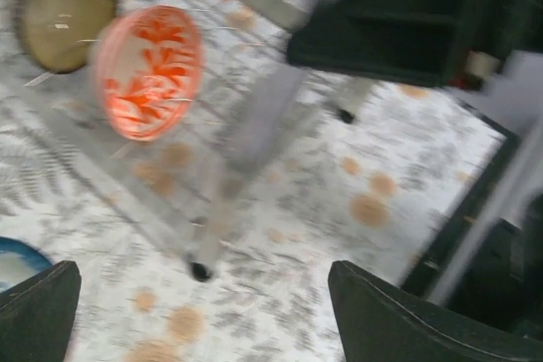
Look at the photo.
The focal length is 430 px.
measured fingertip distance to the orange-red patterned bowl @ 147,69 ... 305 mm.
